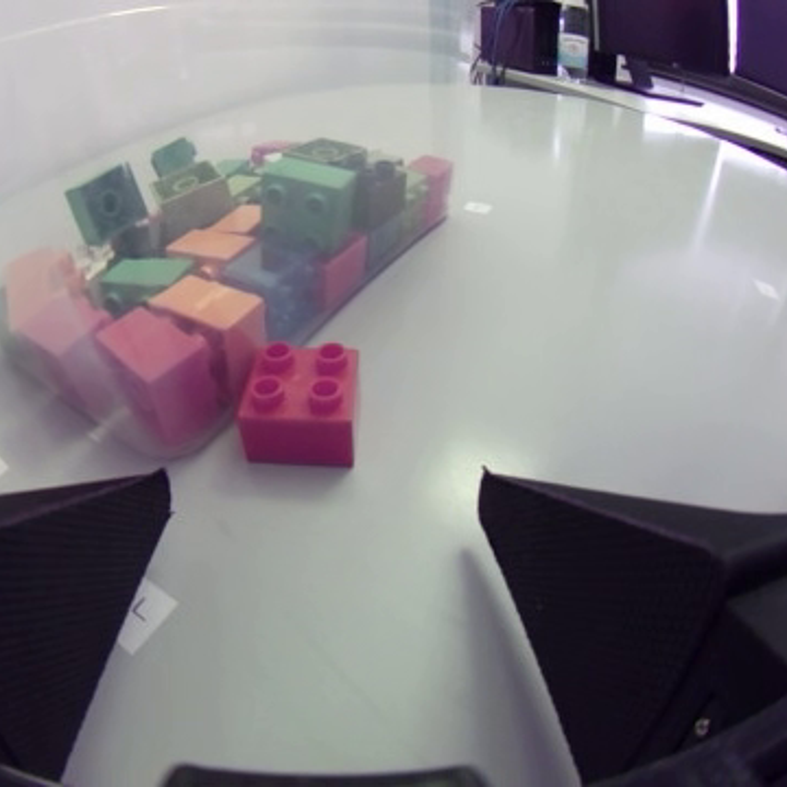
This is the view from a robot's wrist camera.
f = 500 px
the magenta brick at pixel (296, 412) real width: 0.031m
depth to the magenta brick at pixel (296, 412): 0.131m
